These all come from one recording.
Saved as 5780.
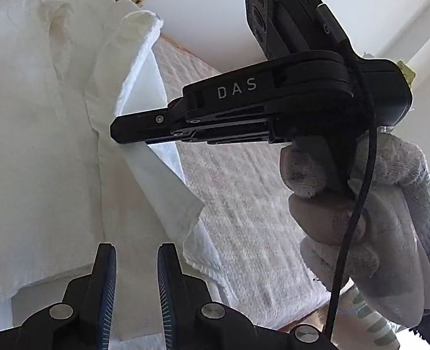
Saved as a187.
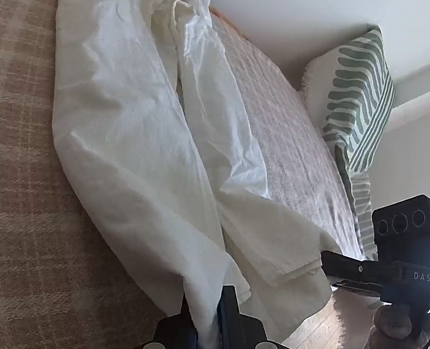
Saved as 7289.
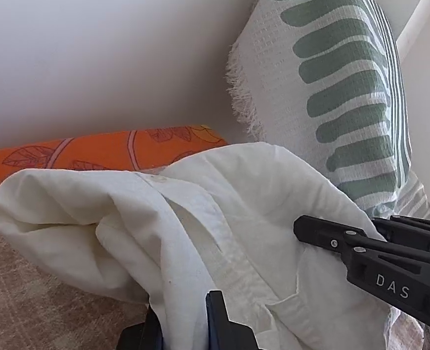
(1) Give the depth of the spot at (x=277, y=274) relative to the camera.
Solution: Estimated at 0.169 m.
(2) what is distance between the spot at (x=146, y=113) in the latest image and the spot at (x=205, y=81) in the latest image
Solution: Close to 0.111 m.
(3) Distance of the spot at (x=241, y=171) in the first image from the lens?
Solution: It's 0.463 m away.
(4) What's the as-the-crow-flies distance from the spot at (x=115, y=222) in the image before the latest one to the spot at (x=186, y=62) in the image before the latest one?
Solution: 0.181 m
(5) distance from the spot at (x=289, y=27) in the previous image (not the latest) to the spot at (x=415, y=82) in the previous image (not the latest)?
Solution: I'd say 0.941 m.
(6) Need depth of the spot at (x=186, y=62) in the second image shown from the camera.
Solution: Looks like 0.253 m.
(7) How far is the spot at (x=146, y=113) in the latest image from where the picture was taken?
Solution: About 0.415 m from the camera.
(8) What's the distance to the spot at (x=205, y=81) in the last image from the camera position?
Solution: It's about 0.463 m away.
